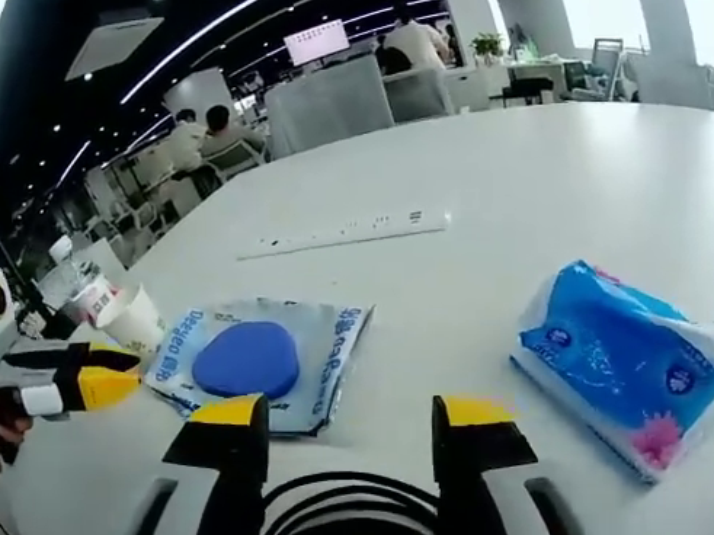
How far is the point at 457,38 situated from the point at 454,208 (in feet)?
18.064

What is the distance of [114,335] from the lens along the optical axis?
237 mm

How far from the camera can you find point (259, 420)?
9.4 cm

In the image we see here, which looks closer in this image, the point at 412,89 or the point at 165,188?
the point at 412,89

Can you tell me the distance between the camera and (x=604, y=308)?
0.432 ft

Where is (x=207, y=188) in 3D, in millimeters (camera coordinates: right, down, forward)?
(-1906, -1013, 3519)

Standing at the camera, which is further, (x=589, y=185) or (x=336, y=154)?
(x=336, y=154)

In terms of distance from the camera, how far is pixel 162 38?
110.92 inches

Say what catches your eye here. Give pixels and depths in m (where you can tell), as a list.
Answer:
- black cable (354, 525)
- tissue pack (623, 356)
- packet (325, 351): 0.233 m

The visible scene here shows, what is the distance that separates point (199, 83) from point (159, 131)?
1.259m

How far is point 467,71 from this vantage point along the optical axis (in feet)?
8.135

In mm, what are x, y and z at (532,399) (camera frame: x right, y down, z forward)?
(110, 81, 156)

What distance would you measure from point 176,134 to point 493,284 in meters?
4.034

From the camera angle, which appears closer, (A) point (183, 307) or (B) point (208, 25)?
(A) point (183, 307)

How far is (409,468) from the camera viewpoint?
0.150 metres

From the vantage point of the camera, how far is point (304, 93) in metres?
1.001

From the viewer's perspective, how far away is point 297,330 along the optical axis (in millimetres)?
262

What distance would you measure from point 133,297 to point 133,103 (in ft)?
22.000
